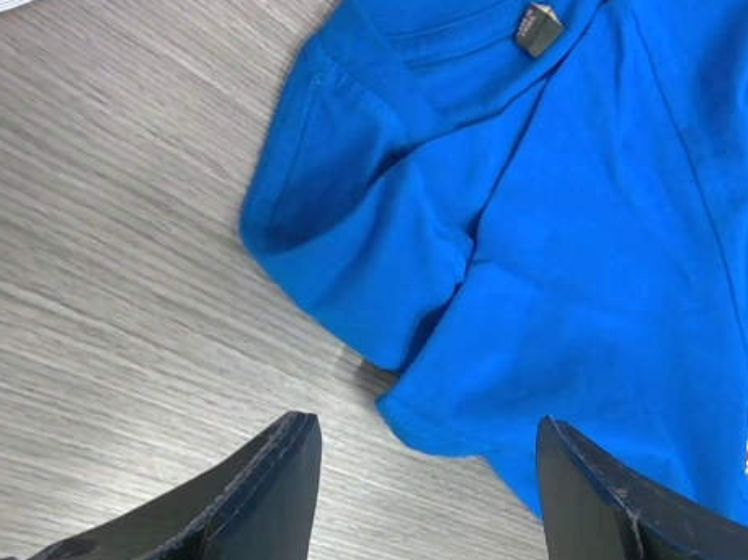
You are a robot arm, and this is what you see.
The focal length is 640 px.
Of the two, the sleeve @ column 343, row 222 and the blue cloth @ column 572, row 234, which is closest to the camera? The sleeve
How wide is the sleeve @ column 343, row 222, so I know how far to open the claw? 8.0 cm
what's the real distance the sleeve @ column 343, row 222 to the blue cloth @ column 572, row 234 9.9 cm
